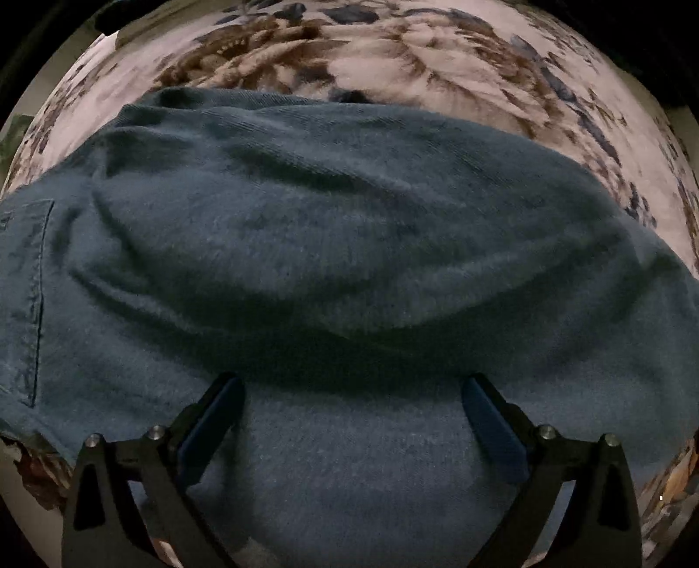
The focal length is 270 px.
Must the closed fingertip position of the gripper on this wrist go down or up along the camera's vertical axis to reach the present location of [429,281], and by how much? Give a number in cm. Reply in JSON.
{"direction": "up", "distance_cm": 3.9}

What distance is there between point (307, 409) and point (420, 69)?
183 mm

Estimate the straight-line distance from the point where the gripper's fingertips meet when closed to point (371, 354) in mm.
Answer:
37

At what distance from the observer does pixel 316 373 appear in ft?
0.32

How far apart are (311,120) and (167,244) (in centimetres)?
7.6

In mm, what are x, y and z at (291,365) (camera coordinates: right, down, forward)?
(-22, 27, 96)

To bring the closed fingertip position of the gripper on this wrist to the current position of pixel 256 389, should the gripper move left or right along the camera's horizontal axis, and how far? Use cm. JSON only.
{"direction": "left", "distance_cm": 3.7}

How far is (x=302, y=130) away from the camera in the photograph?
0.09 m

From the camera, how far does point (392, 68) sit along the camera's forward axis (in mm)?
108

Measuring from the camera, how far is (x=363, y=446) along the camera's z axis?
9.1 centimetres

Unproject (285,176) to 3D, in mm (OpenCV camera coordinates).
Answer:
(-24, -43, 89)

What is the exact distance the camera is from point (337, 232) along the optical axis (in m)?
0.09

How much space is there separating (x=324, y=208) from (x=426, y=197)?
36mm

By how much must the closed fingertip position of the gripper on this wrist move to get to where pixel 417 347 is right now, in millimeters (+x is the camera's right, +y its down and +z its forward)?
(25, -15, -36)

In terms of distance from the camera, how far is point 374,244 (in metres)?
0.09

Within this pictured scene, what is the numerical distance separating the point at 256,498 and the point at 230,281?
91mm

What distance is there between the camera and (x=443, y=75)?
0.11m

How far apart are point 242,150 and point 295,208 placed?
3.8 cm

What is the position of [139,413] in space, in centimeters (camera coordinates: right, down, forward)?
(-9.9, 5.6, 8.6)

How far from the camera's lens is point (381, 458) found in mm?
89

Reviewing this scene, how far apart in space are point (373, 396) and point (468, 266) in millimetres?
59

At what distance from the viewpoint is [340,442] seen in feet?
0.30
